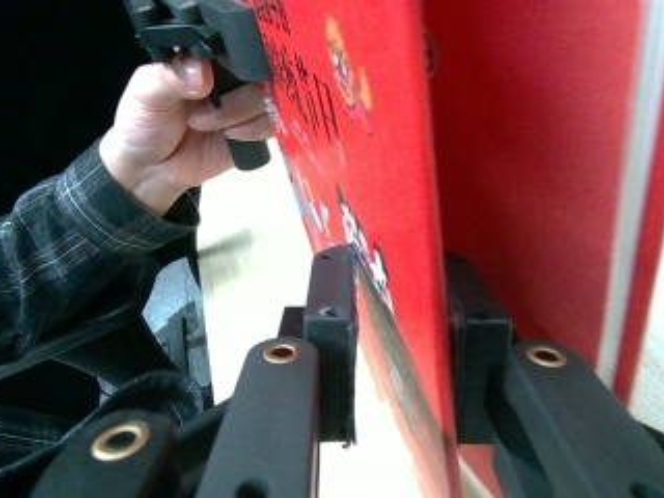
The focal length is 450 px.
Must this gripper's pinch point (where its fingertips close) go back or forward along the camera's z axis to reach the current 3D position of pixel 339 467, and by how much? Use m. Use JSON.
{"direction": "forward", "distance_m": 0.111}

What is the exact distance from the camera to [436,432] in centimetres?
7.9

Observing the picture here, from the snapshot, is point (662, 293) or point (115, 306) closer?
point (662, 293)

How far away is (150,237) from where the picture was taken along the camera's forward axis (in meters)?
0.334

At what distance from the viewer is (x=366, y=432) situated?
9.02 inches

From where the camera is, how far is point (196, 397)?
0.386 m

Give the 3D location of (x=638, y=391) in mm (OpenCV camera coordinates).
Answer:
(128, 60, 185)

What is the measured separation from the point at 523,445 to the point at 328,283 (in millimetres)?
42

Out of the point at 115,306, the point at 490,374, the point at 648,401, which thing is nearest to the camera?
the point at 490,374

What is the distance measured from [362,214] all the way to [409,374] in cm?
3.3

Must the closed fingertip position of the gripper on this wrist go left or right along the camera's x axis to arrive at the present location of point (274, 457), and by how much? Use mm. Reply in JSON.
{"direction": "left", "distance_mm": 18}

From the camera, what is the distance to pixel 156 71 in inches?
8.89

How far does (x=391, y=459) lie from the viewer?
21.3 cm

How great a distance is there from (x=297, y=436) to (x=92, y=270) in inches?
13.43

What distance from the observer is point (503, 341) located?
2.83 inches

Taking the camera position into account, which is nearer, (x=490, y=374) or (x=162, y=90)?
(x=490, y=374)

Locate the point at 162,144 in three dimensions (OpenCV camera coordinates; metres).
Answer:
(-0.099, -0.062, 0.267)

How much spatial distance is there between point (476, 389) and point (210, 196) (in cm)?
45.9

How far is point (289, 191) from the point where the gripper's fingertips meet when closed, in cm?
31.6

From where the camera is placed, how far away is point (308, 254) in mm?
351

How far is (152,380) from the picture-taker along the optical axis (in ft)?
1.292

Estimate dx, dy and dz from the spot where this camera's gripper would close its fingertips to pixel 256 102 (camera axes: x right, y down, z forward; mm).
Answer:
(-52, -85, 132)

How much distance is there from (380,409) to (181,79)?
19.3 cm

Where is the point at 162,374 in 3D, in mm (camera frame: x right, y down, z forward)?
(-148, 110, 397)

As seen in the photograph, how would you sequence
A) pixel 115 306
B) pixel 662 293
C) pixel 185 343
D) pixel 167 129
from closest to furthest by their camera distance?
pixel 662 293 < pixel 167 129 < pixel 115 306 < pixel 185 343

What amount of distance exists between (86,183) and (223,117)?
12.5 centimetres

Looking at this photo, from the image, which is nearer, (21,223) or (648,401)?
(648,401)
